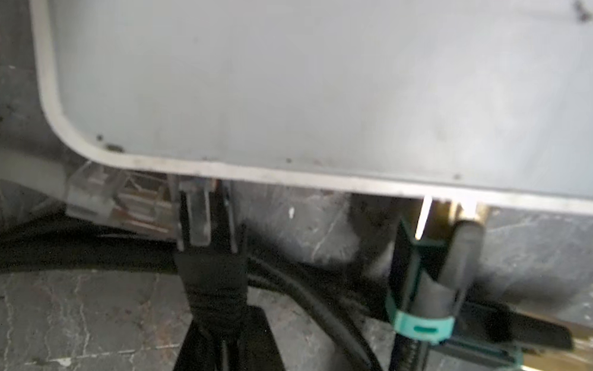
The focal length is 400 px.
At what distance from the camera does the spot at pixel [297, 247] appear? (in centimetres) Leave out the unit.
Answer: 10.0
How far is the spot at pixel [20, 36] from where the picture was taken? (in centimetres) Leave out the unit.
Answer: 6.8
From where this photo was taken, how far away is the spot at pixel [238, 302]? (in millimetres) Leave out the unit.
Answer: 83
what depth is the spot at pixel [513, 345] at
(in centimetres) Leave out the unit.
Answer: 10.3
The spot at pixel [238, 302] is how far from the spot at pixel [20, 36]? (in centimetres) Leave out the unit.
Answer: 6.6
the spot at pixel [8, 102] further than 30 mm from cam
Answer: yes
